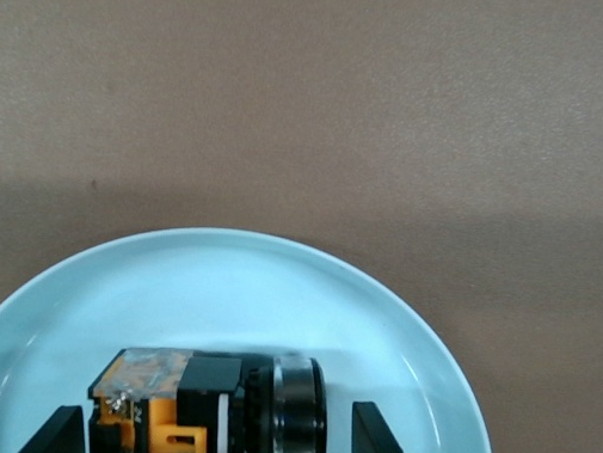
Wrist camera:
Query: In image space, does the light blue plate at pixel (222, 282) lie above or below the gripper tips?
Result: Above
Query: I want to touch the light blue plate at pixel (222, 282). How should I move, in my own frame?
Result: Right 0.1 centimeters, up 4.8 centimeters, back 0.6 centimeters
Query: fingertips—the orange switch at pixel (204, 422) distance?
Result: About 4.0 centimeters
